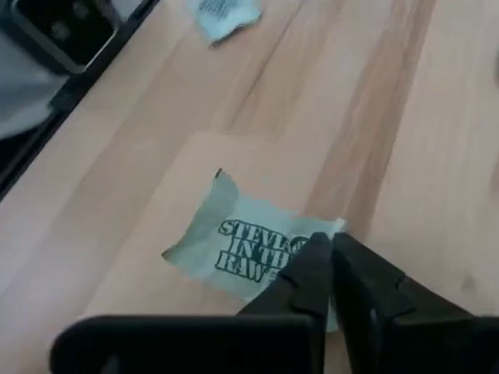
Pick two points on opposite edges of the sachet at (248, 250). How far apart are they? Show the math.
True size ≈ 3.4 cm
Endpoints: (231, 292), (269, 202)
Size in the image = √((269 - 231)² + (292 - 202)²) = 98 px
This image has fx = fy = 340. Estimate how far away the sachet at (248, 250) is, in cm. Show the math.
Depth = focal length × true size / size in the image = 340 × 3.4 / 98 = 11.8 cm
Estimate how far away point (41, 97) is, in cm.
19.8
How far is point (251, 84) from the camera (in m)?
0.16
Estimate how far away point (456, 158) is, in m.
0.11
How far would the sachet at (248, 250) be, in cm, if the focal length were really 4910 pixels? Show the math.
Depth = focal length × true size / size in the image = 4910 × 3.4 / 98 = 170.3 cm
